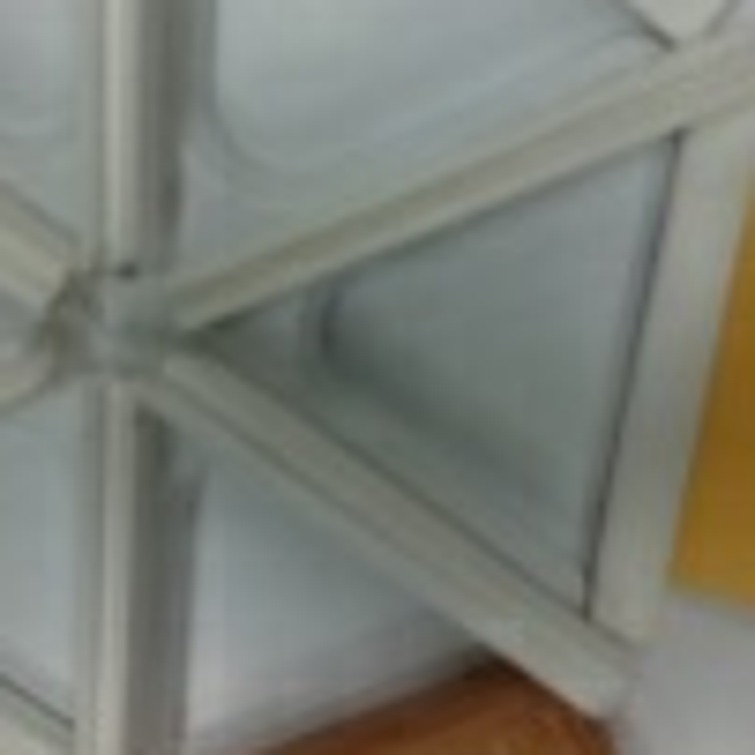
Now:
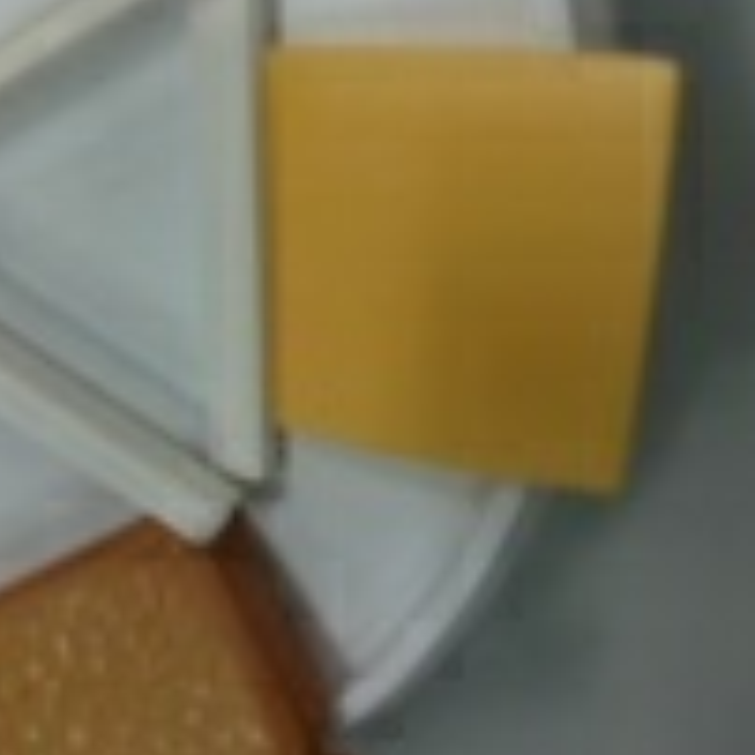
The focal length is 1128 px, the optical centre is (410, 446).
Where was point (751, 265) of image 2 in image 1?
out of view
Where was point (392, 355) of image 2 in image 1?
out of view
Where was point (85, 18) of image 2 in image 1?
[603, 154]
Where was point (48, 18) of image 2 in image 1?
[556, 151]
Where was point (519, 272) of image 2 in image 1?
out of view
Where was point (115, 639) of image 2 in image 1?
out of view
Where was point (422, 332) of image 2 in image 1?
out of view
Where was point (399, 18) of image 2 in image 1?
out of view
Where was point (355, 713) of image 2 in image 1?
out of view
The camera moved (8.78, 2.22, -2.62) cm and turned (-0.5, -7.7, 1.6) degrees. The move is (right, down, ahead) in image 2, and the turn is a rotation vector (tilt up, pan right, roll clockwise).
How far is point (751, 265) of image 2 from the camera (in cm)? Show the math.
In image 1: out of view, so can't triangulate
Depth ≈ 25.9 cm
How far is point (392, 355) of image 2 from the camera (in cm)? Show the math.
In image 1: out of view, so can't triangulate
Depth ≈ 18.3 cm
